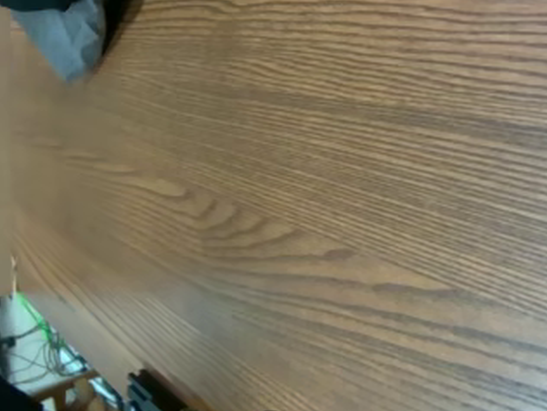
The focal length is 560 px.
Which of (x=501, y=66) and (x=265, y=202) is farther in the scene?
(x=265, y=202)

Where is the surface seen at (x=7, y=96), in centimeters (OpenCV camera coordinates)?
(-39.5, -16.2, 81.0)

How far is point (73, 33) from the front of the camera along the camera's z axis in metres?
0.52

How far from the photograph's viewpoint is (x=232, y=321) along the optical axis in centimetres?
45.6

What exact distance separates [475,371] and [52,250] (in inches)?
23.11

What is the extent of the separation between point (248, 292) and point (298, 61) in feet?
0.58

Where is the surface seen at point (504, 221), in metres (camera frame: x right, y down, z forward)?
(0.114, 0.008, 0.289)

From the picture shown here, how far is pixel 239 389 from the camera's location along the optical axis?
45.5 centimetres

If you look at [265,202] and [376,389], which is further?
[265,202]

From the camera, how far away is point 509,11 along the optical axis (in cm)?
28.2

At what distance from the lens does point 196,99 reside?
0.47 meters

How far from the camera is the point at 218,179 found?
45.6cm

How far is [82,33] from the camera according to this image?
51.8 centimetres

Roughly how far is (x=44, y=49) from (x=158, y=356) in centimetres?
33.6

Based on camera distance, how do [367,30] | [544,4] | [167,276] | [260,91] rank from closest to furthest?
[544,4] < [367,30] < [260,91] < [167,276]

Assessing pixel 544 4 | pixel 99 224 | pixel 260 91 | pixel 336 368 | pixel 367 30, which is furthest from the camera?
pixel 99 224

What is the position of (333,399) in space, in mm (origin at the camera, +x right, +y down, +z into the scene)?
(40, 133, 382)

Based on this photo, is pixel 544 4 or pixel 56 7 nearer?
pixel 544 4

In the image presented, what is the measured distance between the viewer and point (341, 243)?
36.7 cm

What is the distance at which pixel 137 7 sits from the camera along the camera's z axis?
52.4 cm

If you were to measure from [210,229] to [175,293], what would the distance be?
0.09 m

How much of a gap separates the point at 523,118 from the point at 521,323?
10.0cm

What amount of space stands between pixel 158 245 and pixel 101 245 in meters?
0.12
